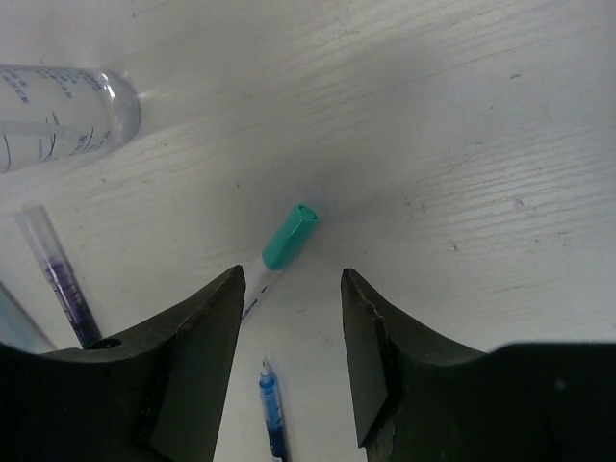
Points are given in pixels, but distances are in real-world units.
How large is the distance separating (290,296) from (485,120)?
113mm

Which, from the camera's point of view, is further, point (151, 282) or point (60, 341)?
point (60, 341)

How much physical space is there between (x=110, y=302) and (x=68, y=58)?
12.2cm

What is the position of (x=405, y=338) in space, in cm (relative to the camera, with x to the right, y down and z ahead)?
(2.1, 2.2, 8.2)

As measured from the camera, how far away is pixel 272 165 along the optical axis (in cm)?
16.0

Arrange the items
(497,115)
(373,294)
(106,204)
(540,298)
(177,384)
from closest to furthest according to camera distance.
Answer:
(177,384), (373,294), (497,115), (540,298), (106,204)

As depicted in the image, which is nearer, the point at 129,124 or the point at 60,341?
the point at 129,124

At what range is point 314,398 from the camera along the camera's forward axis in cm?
20.6

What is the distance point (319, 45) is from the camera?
0.458ft

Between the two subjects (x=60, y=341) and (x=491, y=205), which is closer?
(x=491, y=205)

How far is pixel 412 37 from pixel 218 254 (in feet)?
0.404

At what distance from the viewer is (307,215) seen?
16.1 cm

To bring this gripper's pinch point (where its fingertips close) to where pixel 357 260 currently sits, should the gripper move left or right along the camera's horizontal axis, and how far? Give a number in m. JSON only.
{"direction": "right", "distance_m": 0.028}

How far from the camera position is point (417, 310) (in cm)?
17.4

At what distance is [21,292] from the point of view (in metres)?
0.216

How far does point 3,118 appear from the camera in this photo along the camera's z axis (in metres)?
0.102

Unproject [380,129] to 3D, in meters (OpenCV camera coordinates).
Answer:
(0.028, -0.042, 0.147)

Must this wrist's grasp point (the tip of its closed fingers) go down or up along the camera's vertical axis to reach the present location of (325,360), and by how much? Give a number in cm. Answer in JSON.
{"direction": "down", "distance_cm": 4.7}

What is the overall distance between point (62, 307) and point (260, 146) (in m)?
0.147

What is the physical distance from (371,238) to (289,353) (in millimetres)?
78

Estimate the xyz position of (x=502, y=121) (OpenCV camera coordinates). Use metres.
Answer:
(0.072, -0.042, 0.138)

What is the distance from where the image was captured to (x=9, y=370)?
0.037 meters

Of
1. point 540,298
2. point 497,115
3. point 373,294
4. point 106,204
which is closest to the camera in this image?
point 373,294

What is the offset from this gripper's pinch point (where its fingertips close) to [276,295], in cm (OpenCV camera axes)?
(-0.9, 1.2, 3.5)

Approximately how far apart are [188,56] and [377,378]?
0.456 feet

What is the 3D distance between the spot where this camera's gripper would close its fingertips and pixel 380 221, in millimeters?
45

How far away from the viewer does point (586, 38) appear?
4.88 inches
